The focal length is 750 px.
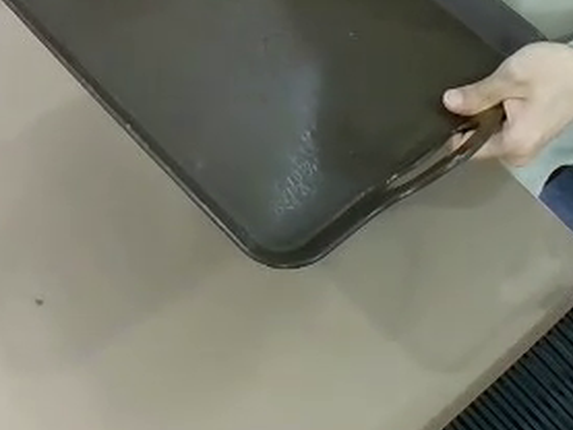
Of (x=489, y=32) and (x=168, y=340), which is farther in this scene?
(x=168, y=340)

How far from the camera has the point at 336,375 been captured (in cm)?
59.1

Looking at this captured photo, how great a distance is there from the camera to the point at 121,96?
50.1 centimetres

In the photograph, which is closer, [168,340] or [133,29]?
[133,29]

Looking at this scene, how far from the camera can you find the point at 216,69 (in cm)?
52.0

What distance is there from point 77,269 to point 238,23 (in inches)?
9.92

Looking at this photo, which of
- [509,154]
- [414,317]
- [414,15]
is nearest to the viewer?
[509,154]

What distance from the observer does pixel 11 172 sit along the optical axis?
675 millimetres

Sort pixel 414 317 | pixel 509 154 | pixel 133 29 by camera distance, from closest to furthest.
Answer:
pixel 509 154
pixel 133 29
pixel 414 317

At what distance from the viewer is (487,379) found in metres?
0.589

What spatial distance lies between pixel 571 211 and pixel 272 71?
1340mm

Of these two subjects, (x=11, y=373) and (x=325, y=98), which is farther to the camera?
(x=11, y=373)

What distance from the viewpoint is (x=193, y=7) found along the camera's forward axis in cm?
55.0

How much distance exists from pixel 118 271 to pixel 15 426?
0.519 ft

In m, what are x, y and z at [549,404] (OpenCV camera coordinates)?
(0.210, 0.152, 0.561)

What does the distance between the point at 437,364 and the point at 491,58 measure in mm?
251

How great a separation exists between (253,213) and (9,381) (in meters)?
0.279

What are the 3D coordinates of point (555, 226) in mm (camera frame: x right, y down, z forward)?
(247, 9, 659)

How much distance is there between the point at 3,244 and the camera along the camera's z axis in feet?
2.103

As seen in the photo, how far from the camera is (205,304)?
0.618m

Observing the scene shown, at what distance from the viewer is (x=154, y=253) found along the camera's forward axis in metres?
0.640

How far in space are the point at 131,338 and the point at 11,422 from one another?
123 millimetres

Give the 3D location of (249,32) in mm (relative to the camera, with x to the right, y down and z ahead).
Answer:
(-29, -135, 542)
